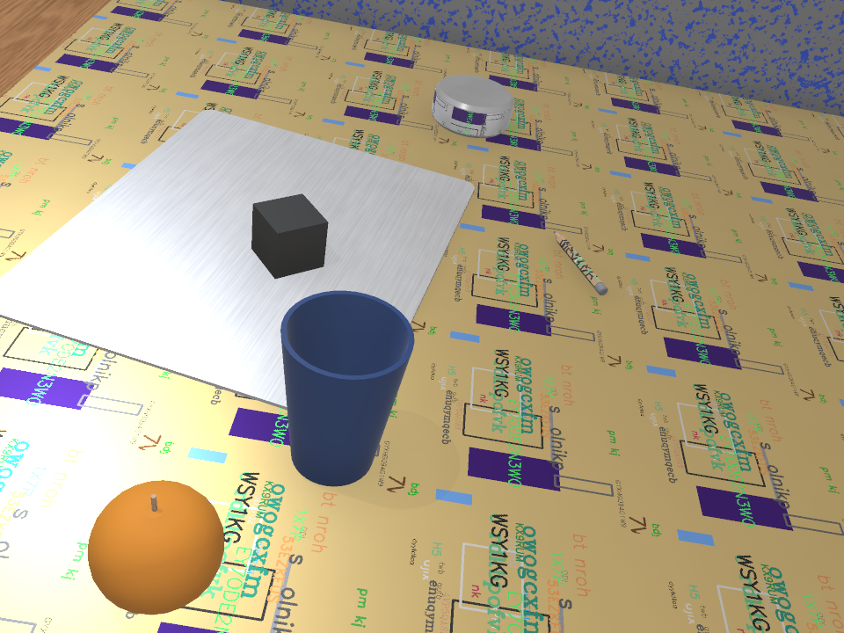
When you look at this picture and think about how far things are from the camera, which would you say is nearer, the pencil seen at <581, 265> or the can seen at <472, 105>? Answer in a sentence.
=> In the comparison between the pencil seen at <581, 265> and the can seen at <472, 105>, the closer to the camera is the pencil.
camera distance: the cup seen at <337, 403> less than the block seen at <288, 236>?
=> yep
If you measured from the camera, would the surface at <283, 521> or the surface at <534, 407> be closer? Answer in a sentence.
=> Between the surface at <534, 407> and the surface at <283, 521>, the nearer to the camera turns out to be the surface at <283, 521>.
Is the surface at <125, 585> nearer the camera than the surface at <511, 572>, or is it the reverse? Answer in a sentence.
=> Out of the surface at <125, 585> and the surface at <511, 572>, closest to the camera is the surface at <125, 585>.
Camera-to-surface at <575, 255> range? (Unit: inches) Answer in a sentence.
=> The distance from the camera to the surface at <575, 255> comes out to 28.0 inches.
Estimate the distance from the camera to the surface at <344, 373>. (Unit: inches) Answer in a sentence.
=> In this image, the depth of the surface at <344, 373> is roughly 19.8 inches.
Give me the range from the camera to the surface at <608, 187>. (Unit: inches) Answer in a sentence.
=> The distance from the camera to the surface at <608, 187> is 32.7 inches.
